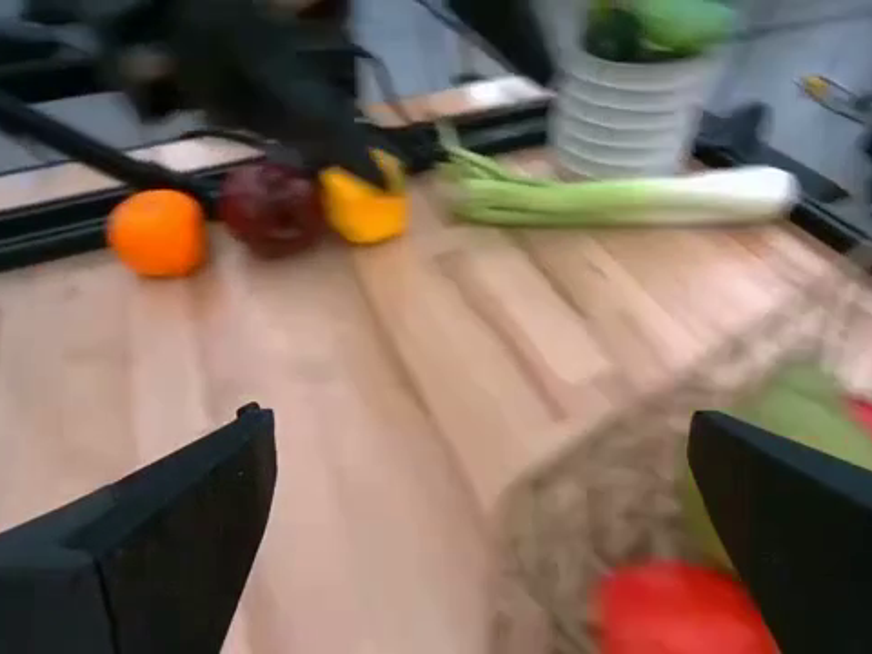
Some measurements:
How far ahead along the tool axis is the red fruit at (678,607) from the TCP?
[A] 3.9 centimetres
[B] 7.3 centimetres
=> [B] 7.3 centimetres
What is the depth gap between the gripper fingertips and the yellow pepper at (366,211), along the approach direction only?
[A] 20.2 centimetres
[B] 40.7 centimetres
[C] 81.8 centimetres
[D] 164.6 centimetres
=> [B] 40.7 centimetres
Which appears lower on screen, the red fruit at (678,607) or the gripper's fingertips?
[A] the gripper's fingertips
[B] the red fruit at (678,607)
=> [B] the red fruit at (678,607)
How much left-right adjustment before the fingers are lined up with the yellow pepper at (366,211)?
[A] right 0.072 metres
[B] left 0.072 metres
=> [B] left 0.072 metres
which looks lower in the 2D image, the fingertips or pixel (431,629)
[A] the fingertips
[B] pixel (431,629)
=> [B] pixel (431,629)
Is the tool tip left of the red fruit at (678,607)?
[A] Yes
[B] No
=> [A] Yes
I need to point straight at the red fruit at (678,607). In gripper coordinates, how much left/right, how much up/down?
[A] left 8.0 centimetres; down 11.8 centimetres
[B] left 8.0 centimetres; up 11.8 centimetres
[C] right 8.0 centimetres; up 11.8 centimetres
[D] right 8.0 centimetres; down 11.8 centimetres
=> [D] right 8.0 centimetres; down 11.8 centimetres
